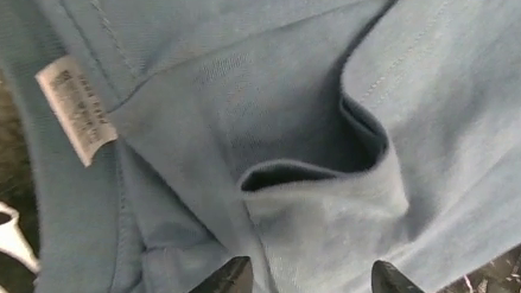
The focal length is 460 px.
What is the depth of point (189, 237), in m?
0.15
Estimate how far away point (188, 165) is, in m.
0.15
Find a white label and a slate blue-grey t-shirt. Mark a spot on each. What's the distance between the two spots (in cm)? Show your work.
White label: pixel (74, 102), depth ≈ 12.6 cm
Slate blue-grey t-shirt: pixel (332, 100), depth ≈ 16.6 cm
Difference across the image ≈ 7.3 cm
Depth difference = 16.6 - 12.6 = 4.0 cm
Total distance = sqrt(difference across the image^2 + depth difference^2) = sqrt(7.3^2 + 4.0^2) = 8.3 cm
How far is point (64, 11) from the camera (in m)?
0.12
